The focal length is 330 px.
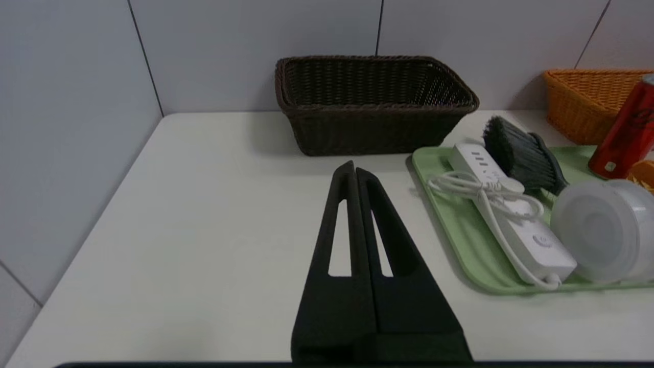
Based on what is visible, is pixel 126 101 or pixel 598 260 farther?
pixel 126 101

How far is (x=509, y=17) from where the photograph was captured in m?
0.567

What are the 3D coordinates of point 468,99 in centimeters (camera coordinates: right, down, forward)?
(20.9, -12.8, 48.1)

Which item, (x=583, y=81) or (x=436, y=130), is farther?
(x=583, y=81)

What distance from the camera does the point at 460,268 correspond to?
36.7 centimetres

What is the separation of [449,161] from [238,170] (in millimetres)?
324

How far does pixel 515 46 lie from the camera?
60.2cm

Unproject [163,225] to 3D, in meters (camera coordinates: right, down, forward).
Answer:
(-0.201, 0.048, 0.404)

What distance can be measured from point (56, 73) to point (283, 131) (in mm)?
321

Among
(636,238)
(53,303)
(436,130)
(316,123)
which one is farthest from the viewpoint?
(436,130)

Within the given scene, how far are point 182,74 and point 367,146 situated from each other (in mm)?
359

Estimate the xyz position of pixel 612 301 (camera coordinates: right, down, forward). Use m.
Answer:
(0.296, 0.119, 0.338)

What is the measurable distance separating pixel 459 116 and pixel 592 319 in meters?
0.284

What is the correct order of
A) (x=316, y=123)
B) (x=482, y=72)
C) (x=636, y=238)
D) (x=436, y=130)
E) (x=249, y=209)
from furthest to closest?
1. (x=482, y=72)
2. (x=436, y=130)
3. (x=316, y=123)
4. (x=249, y=209)
5. (x=636, y=238)

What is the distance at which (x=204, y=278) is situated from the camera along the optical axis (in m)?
0.347

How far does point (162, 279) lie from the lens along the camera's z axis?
13.55 inches

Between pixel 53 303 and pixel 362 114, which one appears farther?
pixel 362 114

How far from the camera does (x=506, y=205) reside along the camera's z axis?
388 millimetres

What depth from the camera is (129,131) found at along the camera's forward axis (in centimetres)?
50.5

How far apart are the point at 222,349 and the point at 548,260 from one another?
12.85 inches

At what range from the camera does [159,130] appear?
1.914 feet

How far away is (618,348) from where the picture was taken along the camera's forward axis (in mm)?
300

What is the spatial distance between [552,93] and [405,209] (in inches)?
16.59
